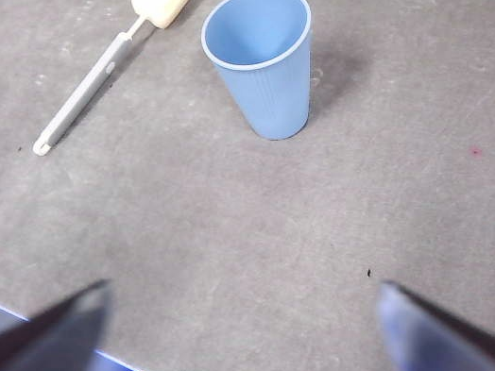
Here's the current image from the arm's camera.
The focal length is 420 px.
Going by the photo, to move the cup to where the handle is, would you go right or left?
[A] left
[B] right
[A] left
gripper needs to close in on the handle — up or down in the frame?
[A] down
[B] up
[B] up
